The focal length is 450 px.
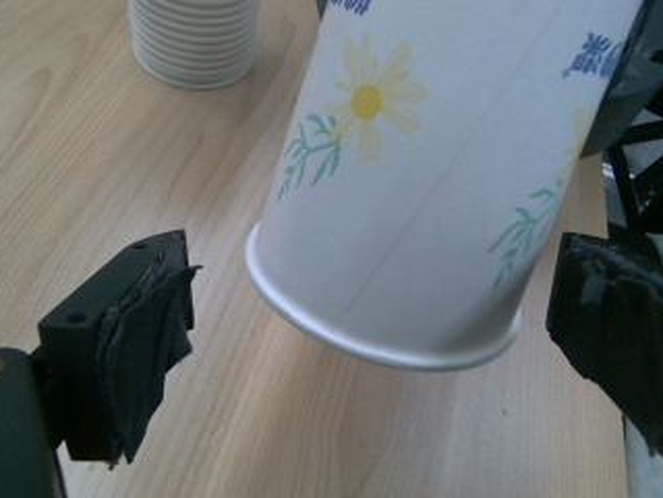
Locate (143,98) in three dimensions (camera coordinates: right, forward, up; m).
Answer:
(-0.107, 0.253, 0.085)

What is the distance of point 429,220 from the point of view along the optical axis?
84 millimetres

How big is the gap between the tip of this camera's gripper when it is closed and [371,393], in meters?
0.108

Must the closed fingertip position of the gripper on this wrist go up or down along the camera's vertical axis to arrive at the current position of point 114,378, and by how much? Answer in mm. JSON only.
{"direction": "down", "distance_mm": 18}

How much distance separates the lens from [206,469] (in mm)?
169

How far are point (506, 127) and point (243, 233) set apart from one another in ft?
0.540

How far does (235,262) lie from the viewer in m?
0.215

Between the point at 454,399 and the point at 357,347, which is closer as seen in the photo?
the point at 357,347

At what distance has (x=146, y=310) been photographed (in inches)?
3.02

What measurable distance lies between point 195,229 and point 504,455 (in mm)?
177

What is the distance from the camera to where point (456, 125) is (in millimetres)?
79

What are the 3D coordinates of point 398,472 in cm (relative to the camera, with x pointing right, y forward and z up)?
(2.8, 18.6, -9.2)

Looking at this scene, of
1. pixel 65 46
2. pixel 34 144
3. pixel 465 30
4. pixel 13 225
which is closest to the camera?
pixel 465 30

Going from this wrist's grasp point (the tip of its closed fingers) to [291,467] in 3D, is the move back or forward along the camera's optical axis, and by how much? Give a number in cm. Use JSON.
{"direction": "forward", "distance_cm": 6.5}

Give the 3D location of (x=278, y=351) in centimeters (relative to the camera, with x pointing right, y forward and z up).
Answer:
(-2.3, 19.9, -4.5)

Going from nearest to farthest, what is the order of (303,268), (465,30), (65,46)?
(465,30)
(303,268)
(65,46)

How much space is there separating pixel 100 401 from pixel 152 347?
0.015m

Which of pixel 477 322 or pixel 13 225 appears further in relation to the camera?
pixel 13 225

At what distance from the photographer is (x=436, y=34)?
7.5 cm

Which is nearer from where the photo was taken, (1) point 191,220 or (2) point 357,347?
(2) point 357,347

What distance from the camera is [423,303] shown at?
9.0 centimetres

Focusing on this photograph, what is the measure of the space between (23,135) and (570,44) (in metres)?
0.245

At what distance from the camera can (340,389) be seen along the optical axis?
7.76 inches

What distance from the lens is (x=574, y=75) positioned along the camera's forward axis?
7.7cm

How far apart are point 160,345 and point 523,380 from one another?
193 mm

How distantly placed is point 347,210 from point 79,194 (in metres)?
0.178

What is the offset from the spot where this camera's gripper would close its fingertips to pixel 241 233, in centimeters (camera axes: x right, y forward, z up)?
(-5.3, 11.3, 1.0)
